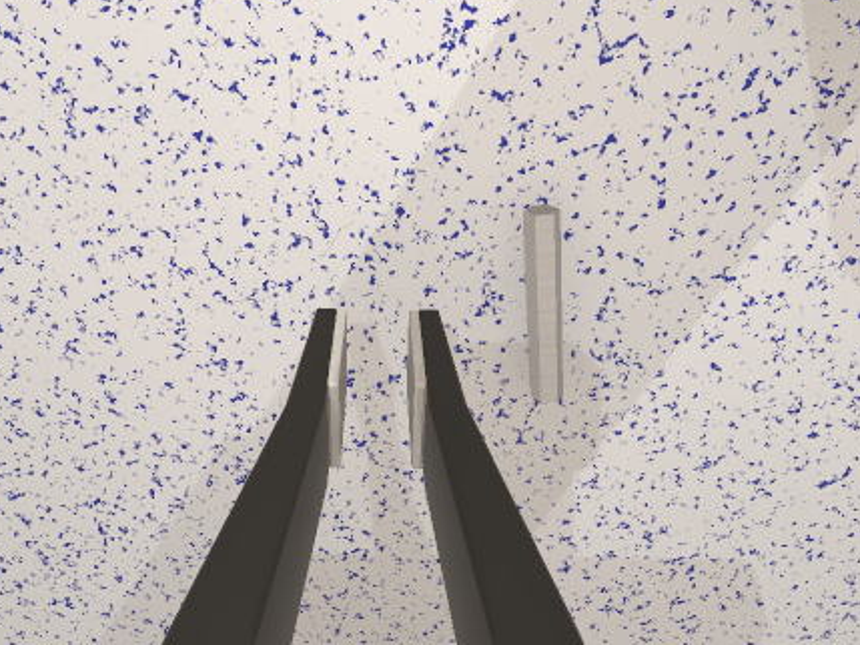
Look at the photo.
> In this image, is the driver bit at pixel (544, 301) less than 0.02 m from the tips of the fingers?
Nope.
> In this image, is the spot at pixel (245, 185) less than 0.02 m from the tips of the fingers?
Nope.
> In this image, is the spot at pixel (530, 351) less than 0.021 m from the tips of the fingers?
Nope.
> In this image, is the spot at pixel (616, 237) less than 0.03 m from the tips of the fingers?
Nope.
